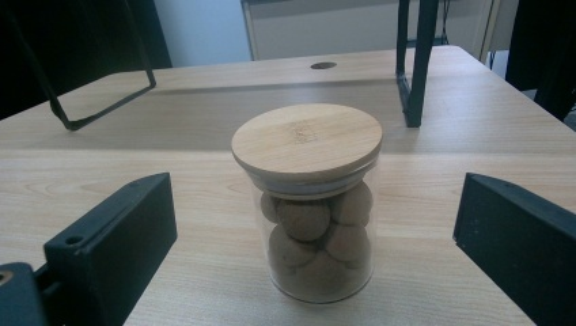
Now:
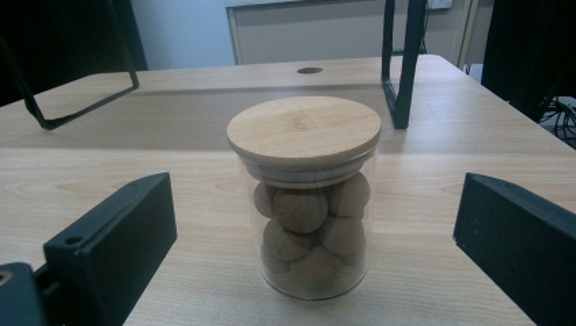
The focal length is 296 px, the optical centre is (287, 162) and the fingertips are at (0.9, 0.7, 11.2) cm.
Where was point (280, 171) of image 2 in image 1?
[281, 184]
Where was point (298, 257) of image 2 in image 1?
[302, 263]
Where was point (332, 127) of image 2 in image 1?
[333, 138]
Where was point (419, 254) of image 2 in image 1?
[425, 259]
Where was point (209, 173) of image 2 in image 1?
[222, 174]
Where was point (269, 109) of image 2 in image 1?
[273, 118]
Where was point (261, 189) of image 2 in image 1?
[265, 199]
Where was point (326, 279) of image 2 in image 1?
[330, 283]
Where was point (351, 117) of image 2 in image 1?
[352, 128]
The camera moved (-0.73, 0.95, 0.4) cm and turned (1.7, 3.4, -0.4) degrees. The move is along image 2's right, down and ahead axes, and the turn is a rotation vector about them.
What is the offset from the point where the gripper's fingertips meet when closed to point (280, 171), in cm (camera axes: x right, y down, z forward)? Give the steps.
Same point in image 1: (281, 184)
Lens distortion: small
Corrected for the turn = (281, 184) rotated by (-1.7, -3.4, 0.4) degrees = (263, 193)
Disparity in y = 193 - 171 = 22 px
Pixels from centre = 193 - 162 = 31 px
Depth = (focal length * move down - pixels from centre * move ahead) / disparity = (296 * 0.95 - 31 * 0.4) / 22 = (281.2 - 12.4) / 22 = 268.8 / 22 = 12.2 cm
Right of the camera = (x - centre x) * depth / focal length = (280 - 287) * 12.2 / 296 = -0.3 cm
Down from the camera = (y - centre y) * depth / focal length = (171 - 162) * 12.2 / 296 = 0.4 cm
From the fingertips = (right, down, depth) - fingertips = (-0.3, 0.4, 12.2) - (0.9, 0.7, 11.2) = (-1.2, -0.3, 1.0) cm
Is that point where the fingertips would close? maybe
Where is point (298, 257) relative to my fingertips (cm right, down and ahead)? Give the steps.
Same point in image 1: (302, 263)
Lens distortion: small
Corrected for the turn = (302, 263) rotated by (-1.7, -3.4, 0.4) degrees = (284, 273)
Disparity in y = 273 - 257 = 16 px
Pixels from centre = 273 - 162 = 111 px
Depth = (focal length * move down - pixels from centre * move ahead) / disparity = (296 * 0.95 - 111 * 0.4) / 16 = (281.2 - 44.4) / 16 = 236.8 / 16 = 14.8 cm
Right of the camera = (x - centre x) * depth / focal length = (298 - 287) * 14.8 / 296 = 0.6 cm
Down from the camera = (y - centre y) * depth / focal length = (257 - 162) * 14.8 / 296 = 4.8 cm
From the fingertips = (right, down, depth) - fingertips = (0.6, 4.8, 14.8) - (0.9, 0.7, 11.2) = (-0.3, 4.1, 3.6) cm
Is that point where the fingertips would close? no
